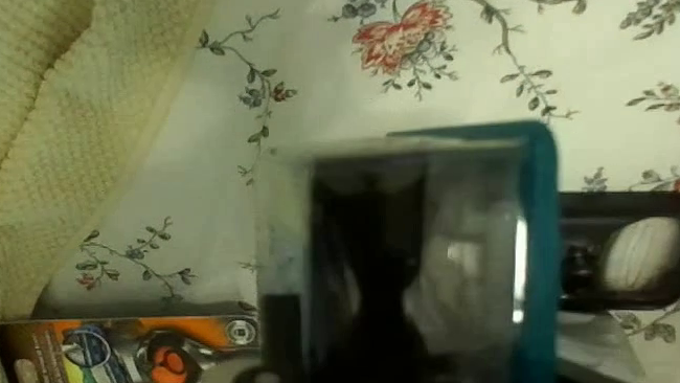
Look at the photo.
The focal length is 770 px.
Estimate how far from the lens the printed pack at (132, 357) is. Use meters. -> ~0.367m
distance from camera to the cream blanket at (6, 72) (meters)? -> ~0.272m
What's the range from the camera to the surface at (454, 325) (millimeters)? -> ~136mm
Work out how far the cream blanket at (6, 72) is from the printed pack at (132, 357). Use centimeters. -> ~15.9cm
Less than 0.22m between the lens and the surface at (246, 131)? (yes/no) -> no
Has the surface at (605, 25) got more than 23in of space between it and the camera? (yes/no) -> no
